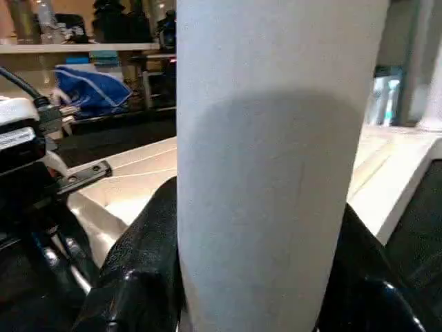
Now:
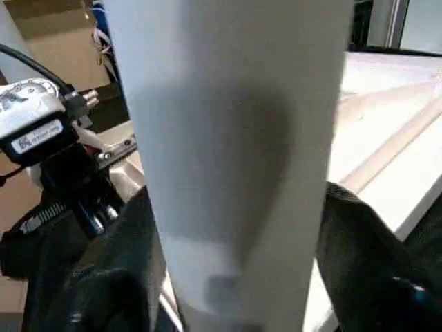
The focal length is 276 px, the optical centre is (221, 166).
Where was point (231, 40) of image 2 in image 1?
out of view
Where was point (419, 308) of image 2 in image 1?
on the gripper
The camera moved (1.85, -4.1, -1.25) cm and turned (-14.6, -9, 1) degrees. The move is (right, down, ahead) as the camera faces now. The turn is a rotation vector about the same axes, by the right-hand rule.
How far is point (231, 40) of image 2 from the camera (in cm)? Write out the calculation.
Match in image 1: out of view, so can't triangulate
Estimated depth ≈ 4.7 cm
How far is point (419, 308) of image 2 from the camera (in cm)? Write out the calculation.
Match in image 1: it moves with the camera, so can't triangulate
Estimated depth ≈ 5.4 cm
